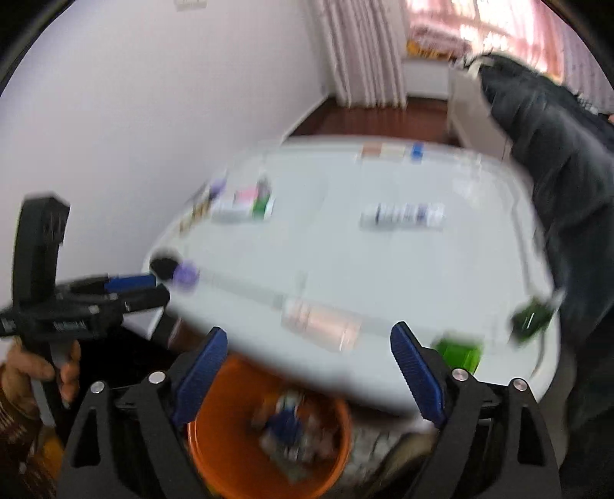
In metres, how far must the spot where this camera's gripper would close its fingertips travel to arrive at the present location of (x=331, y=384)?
0.110

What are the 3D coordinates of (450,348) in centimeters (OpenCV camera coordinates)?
(12.7, 7.3, 17.6)

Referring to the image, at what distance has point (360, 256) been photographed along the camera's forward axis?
0.928 feet

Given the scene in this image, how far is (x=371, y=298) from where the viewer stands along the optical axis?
9.69 inches

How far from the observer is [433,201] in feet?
1.023

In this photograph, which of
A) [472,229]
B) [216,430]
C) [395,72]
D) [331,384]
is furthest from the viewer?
[395,72]

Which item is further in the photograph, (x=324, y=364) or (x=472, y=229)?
(x=472, y=229)

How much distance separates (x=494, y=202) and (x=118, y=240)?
85.2 centimetres

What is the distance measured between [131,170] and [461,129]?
4.442 ft

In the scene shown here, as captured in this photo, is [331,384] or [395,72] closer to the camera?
[331,384]

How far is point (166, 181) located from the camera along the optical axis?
23.79 inches

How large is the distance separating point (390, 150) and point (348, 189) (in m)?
0.137

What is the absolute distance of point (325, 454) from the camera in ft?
1.147

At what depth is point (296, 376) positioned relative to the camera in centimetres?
22.5

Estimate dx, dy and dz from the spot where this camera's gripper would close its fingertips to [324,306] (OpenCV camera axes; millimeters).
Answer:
(15, 7, 123)

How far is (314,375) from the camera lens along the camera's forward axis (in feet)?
0.701

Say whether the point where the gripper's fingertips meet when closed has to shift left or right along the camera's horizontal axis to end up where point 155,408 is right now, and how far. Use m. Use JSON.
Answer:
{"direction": "left", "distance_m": 0.048}

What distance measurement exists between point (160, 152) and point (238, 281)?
574 millimetres

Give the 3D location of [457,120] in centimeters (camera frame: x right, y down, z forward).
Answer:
(76.7, -75.9, 86.9)

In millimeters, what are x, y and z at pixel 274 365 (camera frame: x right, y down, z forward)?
(-37, 105, 234)

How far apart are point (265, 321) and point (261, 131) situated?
3.438ft

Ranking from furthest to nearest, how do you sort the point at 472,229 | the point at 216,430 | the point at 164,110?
the point at 164,110
the point at 216,430
the point at 472,229

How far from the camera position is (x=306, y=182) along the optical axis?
0.405 meters

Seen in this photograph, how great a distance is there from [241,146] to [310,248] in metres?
0.825

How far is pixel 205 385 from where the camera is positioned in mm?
84

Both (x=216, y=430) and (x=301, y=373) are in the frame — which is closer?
(x=301, y=373)

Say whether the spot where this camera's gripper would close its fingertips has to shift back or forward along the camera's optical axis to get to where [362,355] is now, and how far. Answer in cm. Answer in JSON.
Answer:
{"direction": "forward", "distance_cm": 8.1}
